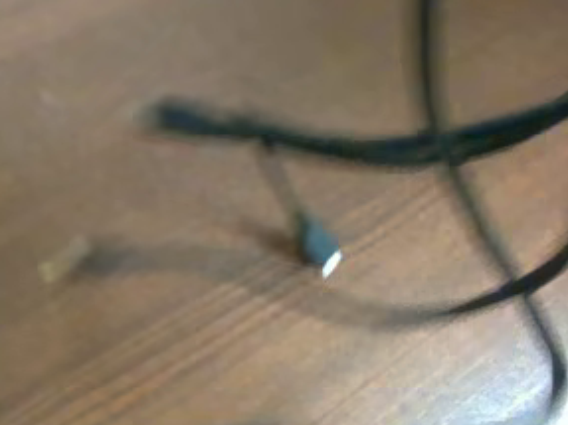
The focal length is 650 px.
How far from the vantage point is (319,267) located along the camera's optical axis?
0.448 metres

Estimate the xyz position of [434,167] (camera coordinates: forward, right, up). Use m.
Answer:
(0.510, 0.112, 0.034)

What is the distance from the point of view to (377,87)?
0.535 meters

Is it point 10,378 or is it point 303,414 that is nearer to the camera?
point 10,378

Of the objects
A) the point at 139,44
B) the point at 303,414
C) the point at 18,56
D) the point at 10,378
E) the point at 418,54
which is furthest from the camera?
the point at 418,54

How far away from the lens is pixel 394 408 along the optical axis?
1.360 ft

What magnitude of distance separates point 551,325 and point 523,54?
246 millimetres

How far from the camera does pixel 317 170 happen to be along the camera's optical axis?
0.485 metres

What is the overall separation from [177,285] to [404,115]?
0.766 feet

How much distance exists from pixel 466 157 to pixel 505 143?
0.040 meters

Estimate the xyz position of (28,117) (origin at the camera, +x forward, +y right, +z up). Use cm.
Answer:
(44.8, -18.5, 6.9)

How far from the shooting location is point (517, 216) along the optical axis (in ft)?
1.664

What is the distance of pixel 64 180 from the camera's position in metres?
0.433

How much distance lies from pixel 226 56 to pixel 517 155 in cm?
24.2

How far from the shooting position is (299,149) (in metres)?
0.489

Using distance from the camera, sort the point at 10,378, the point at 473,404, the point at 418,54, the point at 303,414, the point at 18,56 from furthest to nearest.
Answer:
the point at 418,54 > the point at 18,56 > the point at 473,404 > the point at 303,414 > the point at 10,378

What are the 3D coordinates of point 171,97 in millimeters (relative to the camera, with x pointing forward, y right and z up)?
(485, -87, 87)

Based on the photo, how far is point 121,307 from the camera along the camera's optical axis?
15.80 inches

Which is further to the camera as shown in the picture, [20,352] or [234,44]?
[234,44]

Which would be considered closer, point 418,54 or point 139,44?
point 139,44

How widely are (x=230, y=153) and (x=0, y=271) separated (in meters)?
0.183

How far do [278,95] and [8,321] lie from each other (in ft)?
0.863

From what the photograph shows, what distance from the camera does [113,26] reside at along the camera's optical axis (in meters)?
0.504
